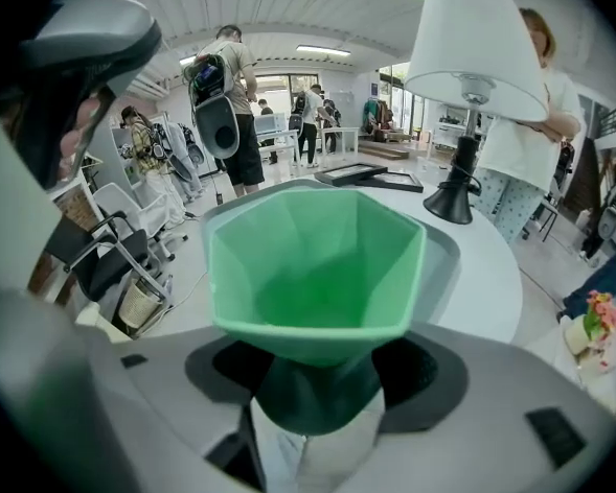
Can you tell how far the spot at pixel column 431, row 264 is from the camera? 0.5 ft.
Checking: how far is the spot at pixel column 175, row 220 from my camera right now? 5.0 ft.
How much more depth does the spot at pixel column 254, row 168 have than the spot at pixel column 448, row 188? 3.4 ft.
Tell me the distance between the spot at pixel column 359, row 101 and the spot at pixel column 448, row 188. 17.1 ft.
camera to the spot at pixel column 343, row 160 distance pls 10.2 ft.
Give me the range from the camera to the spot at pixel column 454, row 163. 0.6 ft.
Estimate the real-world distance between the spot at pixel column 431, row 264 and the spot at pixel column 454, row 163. 0.6 ft.
